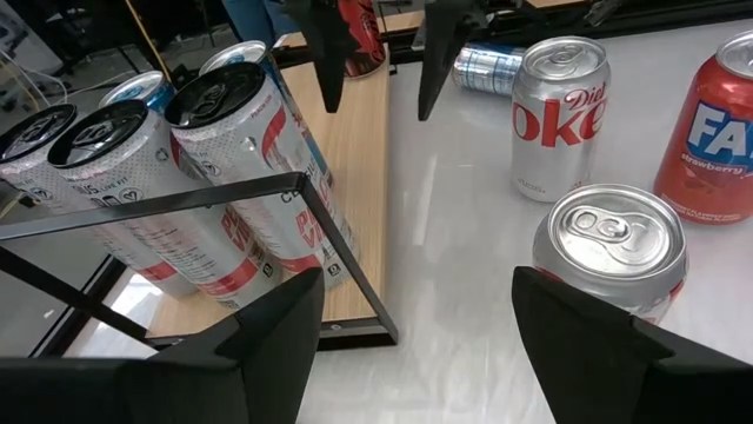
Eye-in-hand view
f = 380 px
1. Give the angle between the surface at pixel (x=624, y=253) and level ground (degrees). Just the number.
3
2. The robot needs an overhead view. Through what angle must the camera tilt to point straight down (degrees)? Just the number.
44
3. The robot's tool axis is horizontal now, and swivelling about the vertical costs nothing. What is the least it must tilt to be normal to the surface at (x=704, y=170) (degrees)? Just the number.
3
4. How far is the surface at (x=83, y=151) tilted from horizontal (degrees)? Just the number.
5
